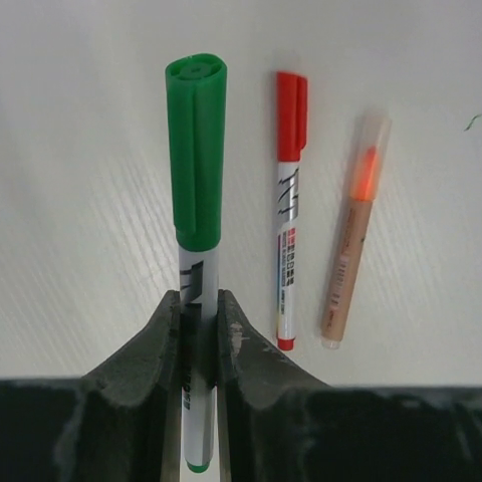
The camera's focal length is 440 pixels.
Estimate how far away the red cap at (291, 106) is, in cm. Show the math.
Actual size ≈ 3.9 cm
Endpoints: (291, 73), (291, 161)
Apparent size = 161 - 73 = 88 px
Distance = focal length × actual size / apparent size = 440 × 3.9 / 88 = 19.5 cm
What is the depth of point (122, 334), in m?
0.238
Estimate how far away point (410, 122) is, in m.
0.206
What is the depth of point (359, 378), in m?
0.243
